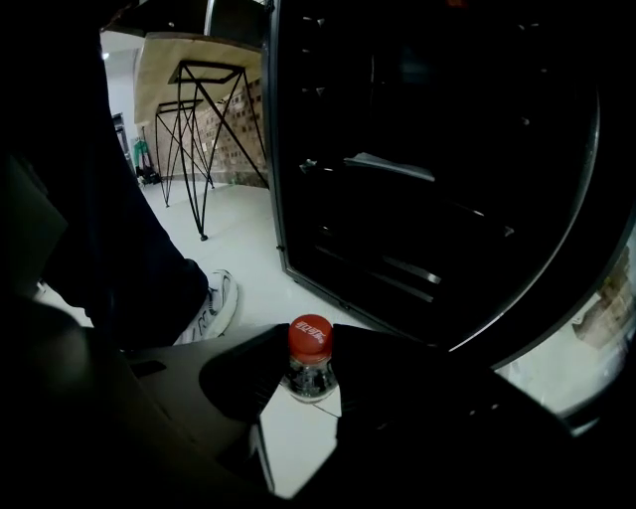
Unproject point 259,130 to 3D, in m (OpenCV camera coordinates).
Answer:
(-0.415, -0.864, 0.856)

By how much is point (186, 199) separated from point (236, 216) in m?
0.957

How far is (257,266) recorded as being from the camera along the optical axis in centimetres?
42.7

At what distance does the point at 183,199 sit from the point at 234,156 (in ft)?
2.097

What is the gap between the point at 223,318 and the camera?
27.2cm

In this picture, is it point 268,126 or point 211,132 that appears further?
point 211,132

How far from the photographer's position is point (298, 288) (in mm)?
365

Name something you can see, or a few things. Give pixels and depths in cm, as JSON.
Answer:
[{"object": "red-capped bottle", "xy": [311, 358], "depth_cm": 8.7}]

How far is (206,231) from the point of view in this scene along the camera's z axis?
2.001 feet

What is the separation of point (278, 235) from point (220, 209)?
2.516 feet

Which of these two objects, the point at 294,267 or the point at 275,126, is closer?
the point at 275,126

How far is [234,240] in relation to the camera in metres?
0.542

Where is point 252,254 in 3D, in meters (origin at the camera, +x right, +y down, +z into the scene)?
(-0.216, 0.006, 0.473)

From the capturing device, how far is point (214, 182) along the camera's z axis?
1.490 metres

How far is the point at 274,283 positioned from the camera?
378 millimetres

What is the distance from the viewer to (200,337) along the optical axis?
194mm

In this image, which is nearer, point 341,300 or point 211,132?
point 341,300

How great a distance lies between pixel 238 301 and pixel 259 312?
0.222 feet
